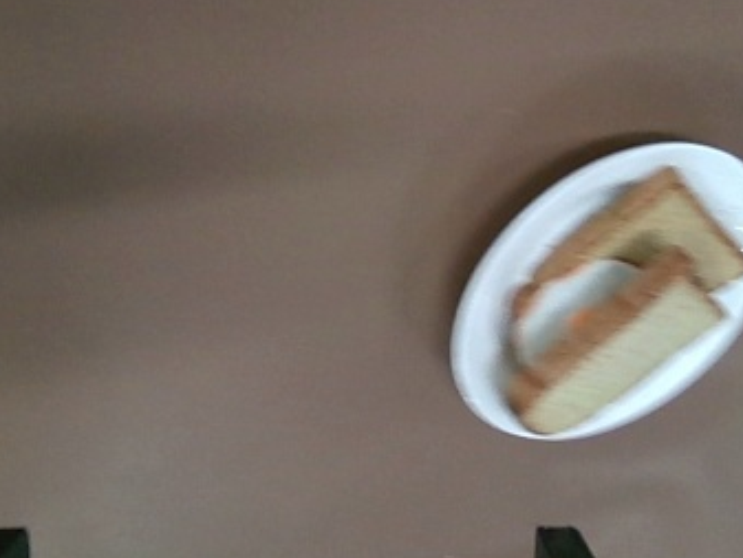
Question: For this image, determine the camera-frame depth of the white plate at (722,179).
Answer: Approximately 51.1 centimeters

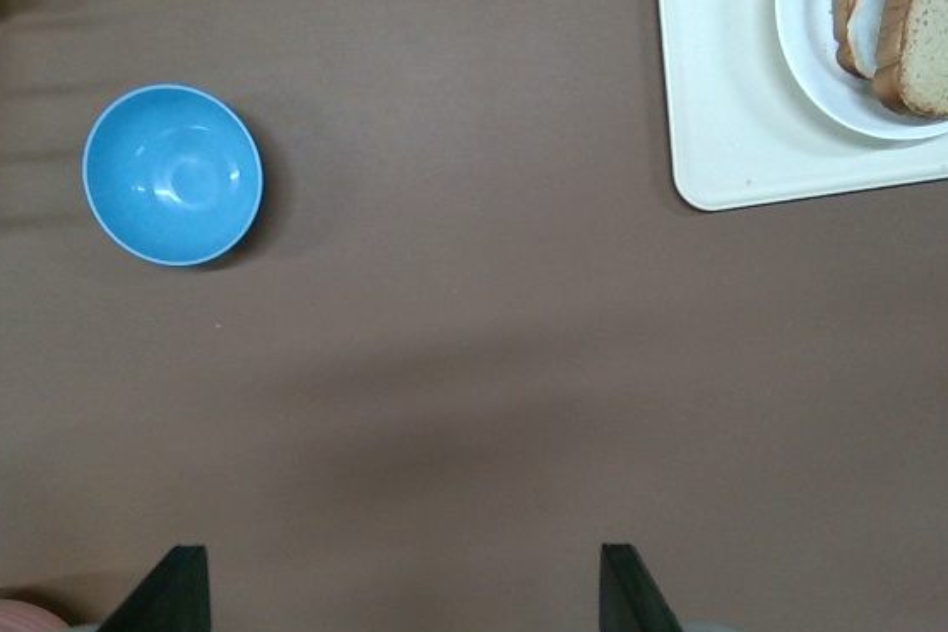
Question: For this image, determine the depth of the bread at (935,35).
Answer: Approximately 48.6 centimeters

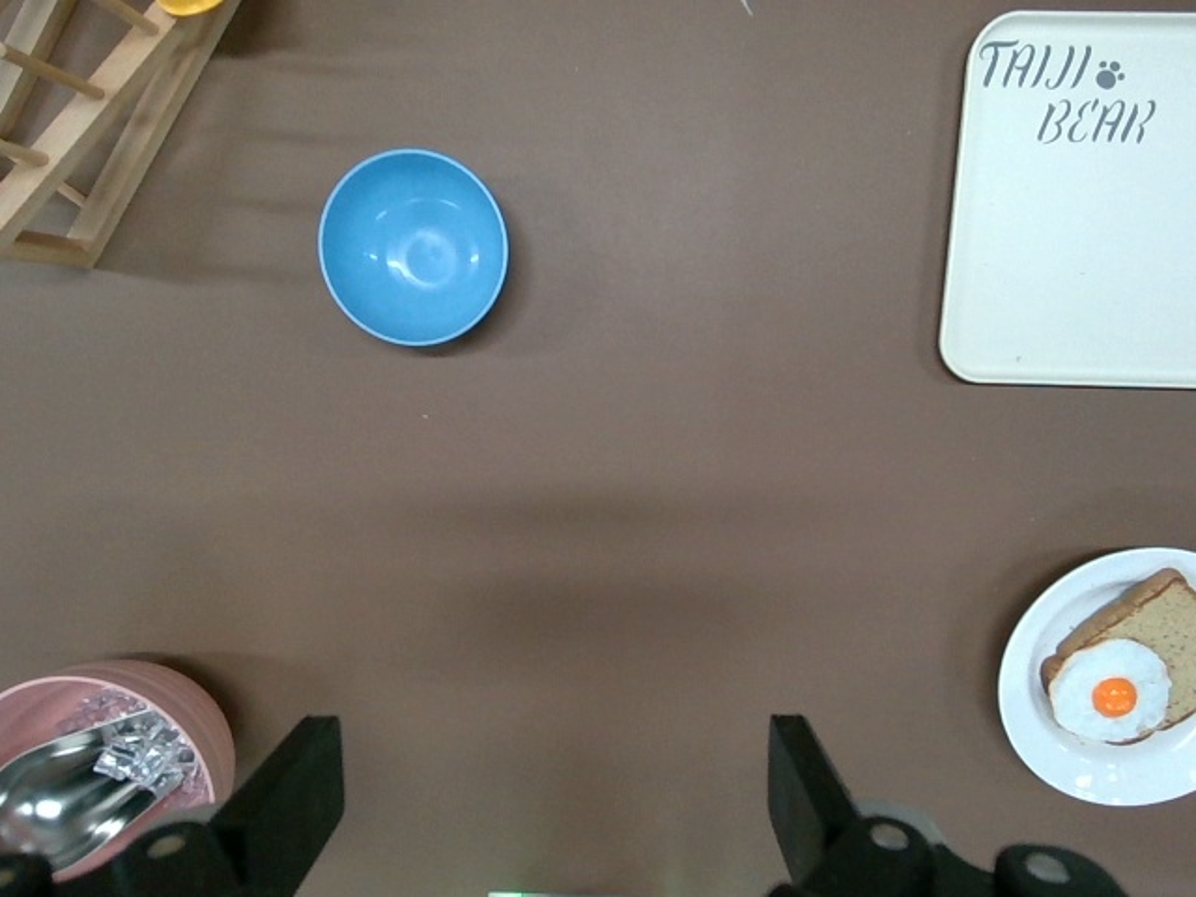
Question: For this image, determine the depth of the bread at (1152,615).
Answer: Approximately 55.9 centimeters

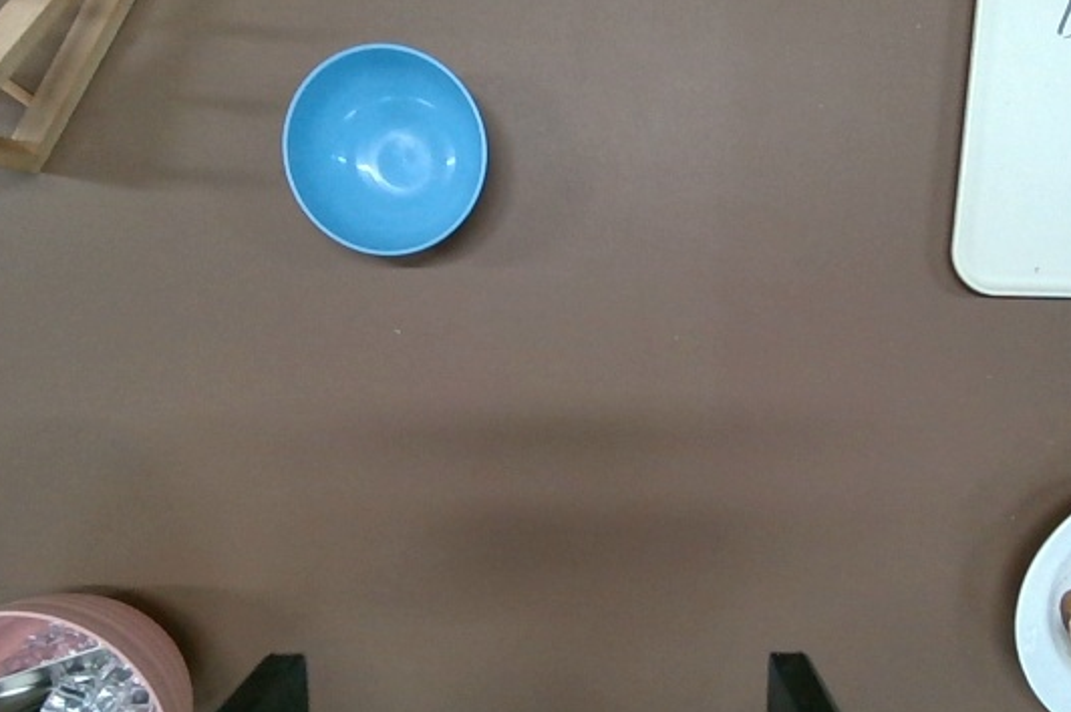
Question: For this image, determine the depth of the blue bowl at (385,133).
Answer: Approximately 54.4 centimeters

